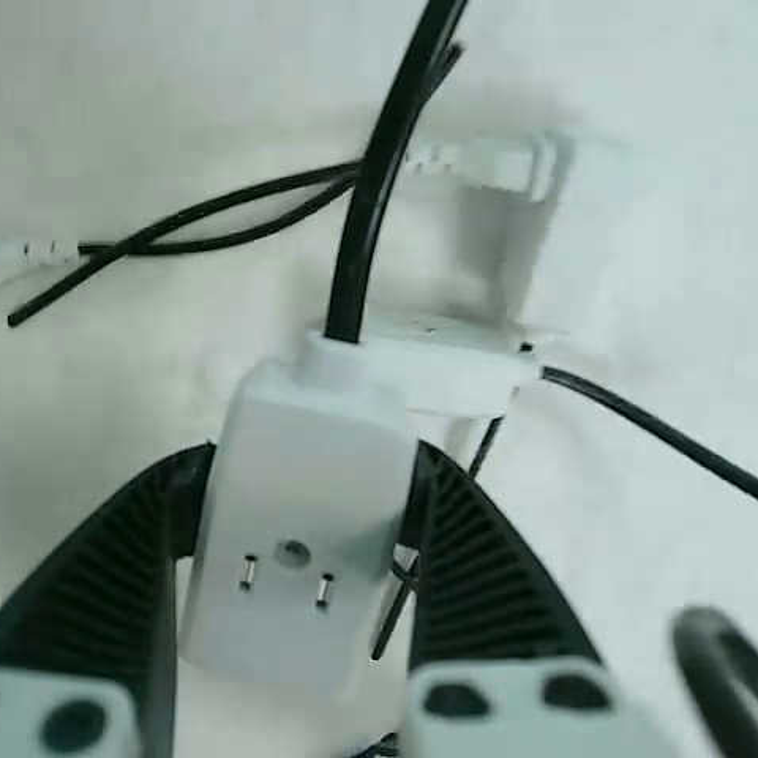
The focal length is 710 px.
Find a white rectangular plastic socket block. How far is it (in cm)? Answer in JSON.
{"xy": [316, 449], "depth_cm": 12.1}
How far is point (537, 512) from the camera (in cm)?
23.9
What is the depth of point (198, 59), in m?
0.200
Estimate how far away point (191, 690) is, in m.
0.276
